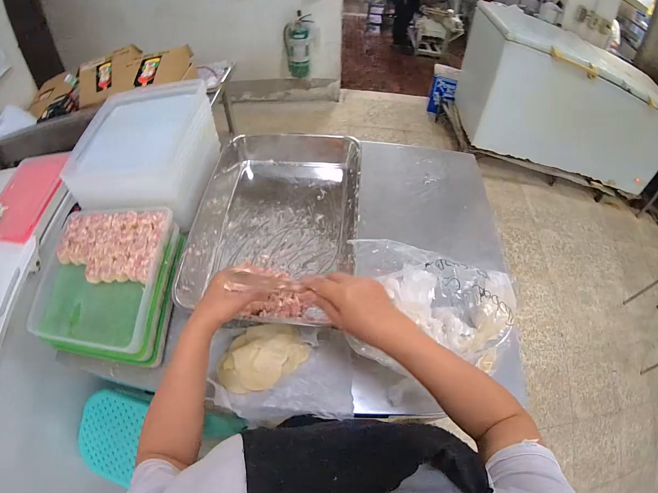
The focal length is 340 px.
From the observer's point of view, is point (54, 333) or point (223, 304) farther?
point (54, 333)

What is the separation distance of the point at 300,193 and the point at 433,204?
12.54 inches

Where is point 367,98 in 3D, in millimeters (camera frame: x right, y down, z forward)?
(309, -1207, 2519)

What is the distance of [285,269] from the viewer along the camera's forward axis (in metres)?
0.670

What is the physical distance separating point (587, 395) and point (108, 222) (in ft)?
7.098

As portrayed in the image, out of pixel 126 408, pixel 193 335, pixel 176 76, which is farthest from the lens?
pixel 176 76

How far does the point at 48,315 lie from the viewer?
0.503 m

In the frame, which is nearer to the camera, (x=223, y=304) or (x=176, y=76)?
(x=223, y=304)

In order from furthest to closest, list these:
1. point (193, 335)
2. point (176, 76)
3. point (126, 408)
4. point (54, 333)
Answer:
point (176, 76) > point (126, 408) > point (54, 333) > point (193, 335)

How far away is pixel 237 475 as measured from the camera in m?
0.233

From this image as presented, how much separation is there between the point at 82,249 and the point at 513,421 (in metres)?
0.806

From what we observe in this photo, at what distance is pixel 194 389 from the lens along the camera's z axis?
1.230 ft

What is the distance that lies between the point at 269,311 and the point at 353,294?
0.235 m

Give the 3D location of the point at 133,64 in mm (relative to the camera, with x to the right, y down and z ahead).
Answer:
(-647, -621, 860)

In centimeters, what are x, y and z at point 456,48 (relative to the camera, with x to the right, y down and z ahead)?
(149.8, -235.8, 325.1)

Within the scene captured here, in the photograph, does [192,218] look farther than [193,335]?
Yes

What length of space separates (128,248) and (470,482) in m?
0.645

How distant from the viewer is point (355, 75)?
295.7cm

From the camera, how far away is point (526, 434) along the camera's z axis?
309 millimetres

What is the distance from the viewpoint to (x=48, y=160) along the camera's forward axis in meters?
0.909

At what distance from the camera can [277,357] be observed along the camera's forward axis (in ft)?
1.863

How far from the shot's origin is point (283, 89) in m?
2.288

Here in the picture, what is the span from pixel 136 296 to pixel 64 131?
2.563 feet
